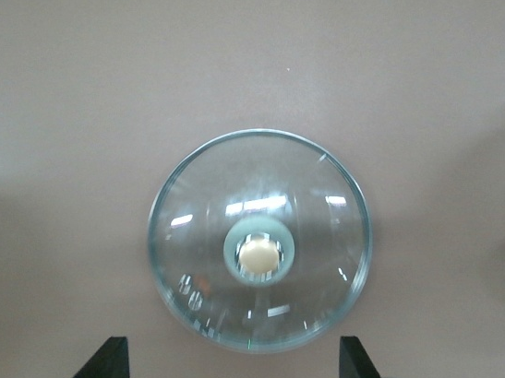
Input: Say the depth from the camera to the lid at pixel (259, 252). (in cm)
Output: 33.4
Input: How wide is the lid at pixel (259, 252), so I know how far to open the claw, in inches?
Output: 9.3
